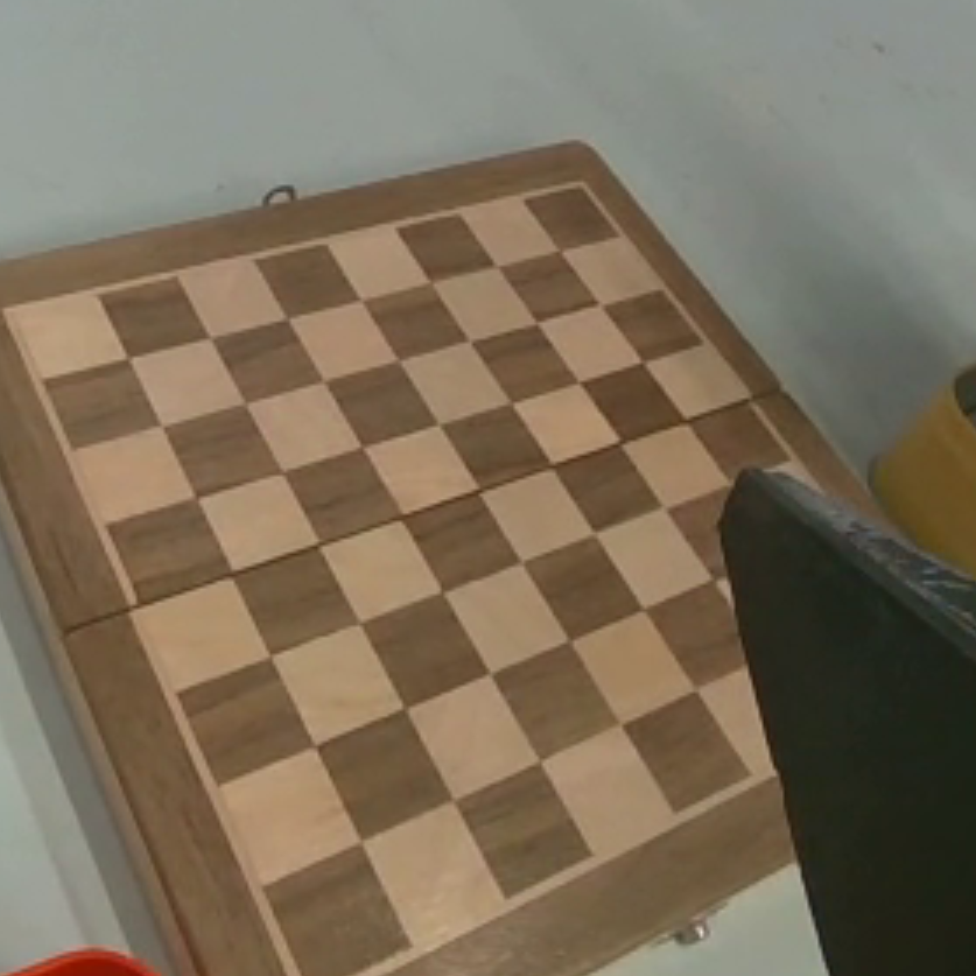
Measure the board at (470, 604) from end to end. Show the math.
True span ≈ 28.2 cm
Opposite edges: (295, 204), (623, 950)
Span in the image = √((623 − 295)² + (950 − 204)²) = 815 px
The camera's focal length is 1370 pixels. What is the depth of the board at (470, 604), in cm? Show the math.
Distance = focal length × true span / span in the image = 1370 × 28.2 / 815 = 47.4 cm
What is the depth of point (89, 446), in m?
0.44
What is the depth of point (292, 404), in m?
0.47
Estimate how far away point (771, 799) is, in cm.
41.2
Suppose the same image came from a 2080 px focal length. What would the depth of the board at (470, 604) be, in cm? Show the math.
Distance = focal length × true span / span in the image = 2080 × 28.2 / 815 = 72.0 cm
